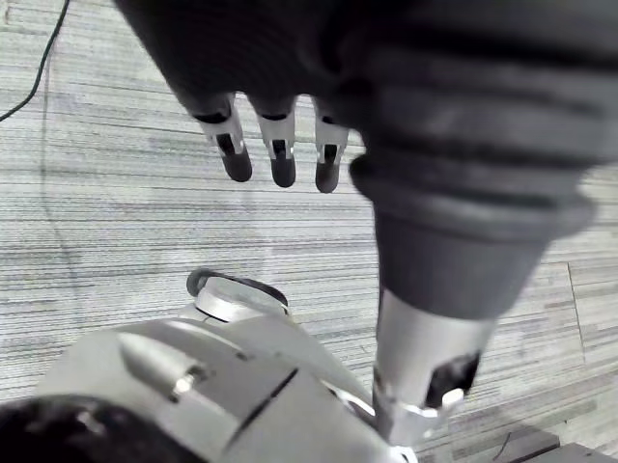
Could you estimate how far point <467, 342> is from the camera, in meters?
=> About 0.073 meters.
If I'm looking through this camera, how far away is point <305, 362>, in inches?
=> About 5.0 inches.
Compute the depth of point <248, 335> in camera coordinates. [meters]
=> About 0.133 meters.
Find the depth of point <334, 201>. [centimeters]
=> About 62.7 centimeters.
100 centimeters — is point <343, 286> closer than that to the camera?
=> Yes.
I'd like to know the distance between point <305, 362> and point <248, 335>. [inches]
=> About 1.1 inches.
